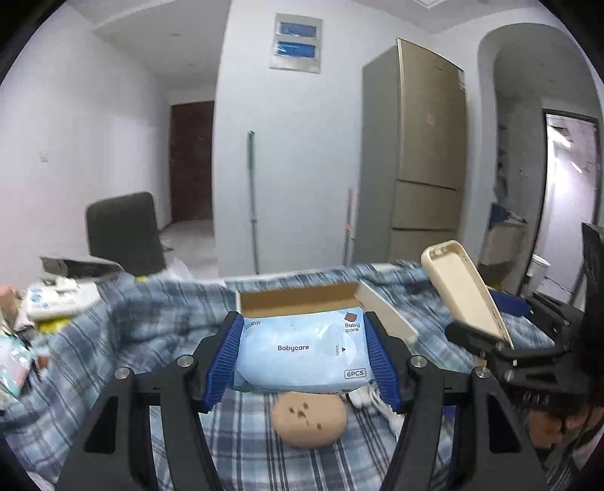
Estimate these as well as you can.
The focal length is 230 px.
Taking depth into account, what's the distance between the spot at <249, 314> and the spot at <128, 185> (metres)? Roughly is fine. Leave out the unit.
Answer:
2.76
Quick one: depth of the spot at <412, 141> (metres)? Roughly is fine. Leave out the unit.
Answer:
0.96
Depth of the spot at <249, 314> from the viewer (metres)? Roughly is fine. Leave out the unit.
Answer:
0.39
Can you tell if the spot at <249, 200> is more than 0.6 m away from the camera? True or false?
Answer:
True.
